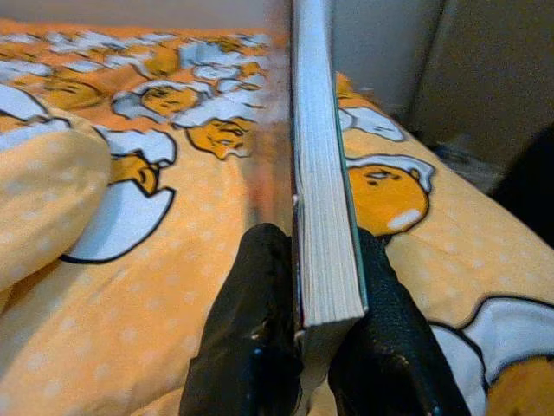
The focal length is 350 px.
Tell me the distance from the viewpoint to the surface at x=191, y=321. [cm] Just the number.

27

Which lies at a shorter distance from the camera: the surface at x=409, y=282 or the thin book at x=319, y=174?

thin book at x=319, y=174

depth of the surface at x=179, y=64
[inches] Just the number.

32

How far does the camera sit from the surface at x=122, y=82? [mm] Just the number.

682

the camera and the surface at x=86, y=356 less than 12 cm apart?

No

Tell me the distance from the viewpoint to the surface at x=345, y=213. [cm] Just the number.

7

